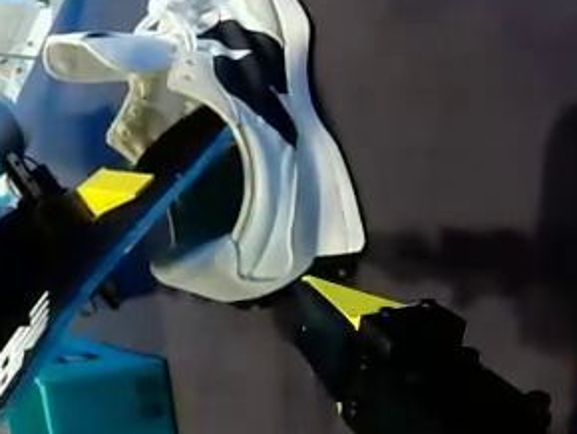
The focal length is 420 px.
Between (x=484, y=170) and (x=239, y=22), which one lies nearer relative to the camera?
(x=484, y=170)

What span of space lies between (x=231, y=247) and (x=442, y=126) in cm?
13.4

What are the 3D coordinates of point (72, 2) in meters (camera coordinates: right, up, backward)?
(-0.372, 0.380, -0.605)

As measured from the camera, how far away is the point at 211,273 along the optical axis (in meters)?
0.211

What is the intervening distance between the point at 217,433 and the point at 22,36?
4049 mm

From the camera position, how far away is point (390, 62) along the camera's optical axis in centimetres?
24.2

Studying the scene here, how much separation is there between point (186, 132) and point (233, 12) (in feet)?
0.306

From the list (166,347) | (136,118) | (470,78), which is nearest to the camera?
(470,78)

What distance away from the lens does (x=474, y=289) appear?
22.0 centimetres

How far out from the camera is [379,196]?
25.9 cm

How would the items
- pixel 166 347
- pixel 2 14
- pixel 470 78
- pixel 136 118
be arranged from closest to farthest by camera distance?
pixel 470 78, pixel 136 118, pixel 166 347, pixel 2 14

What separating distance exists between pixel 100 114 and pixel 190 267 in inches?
16.66

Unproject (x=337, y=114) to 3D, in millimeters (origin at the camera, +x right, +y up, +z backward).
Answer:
(34, 66, -275)

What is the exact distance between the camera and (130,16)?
45.5 centimetres

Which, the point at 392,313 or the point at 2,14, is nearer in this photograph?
the point at 392,313

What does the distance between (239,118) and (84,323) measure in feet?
1.789

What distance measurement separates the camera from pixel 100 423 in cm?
37.1

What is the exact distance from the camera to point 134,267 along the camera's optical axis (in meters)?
0.482

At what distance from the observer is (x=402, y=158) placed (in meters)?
0.246

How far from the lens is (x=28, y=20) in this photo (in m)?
2.916

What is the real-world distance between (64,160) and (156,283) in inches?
14.32

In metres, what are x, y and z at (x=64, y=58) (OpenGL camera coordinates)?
(-0.130, 0.092, -0.209)

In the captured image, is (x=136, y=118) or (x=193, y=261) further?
(x=136, y=118)
